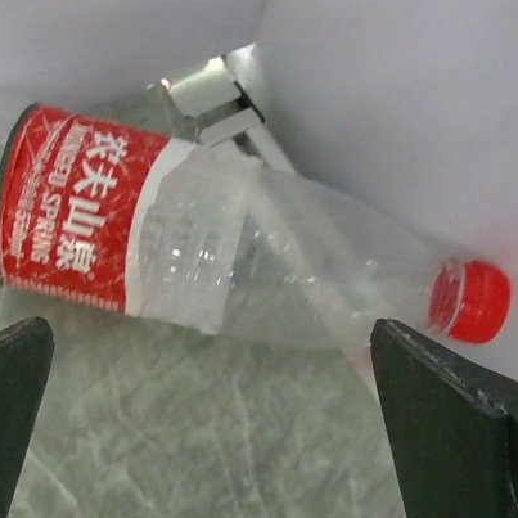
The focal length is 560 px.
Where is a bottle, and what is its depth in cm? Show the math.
Position in the image: (148, 226)
Edges: (169, 322), (215, 152)
Size in the image = sqrt((215 - 169)**2 + (322 - 152)**2) = 176 px
Actual size ~ 6.3 cm
Depth = focal length * actual size / size in the image = 560 * 6.3 / 176 = 20.0 cm
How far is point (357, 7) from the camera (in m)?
0.215
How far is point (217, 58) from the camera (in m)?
0.289
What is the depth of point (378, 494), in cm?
22.1
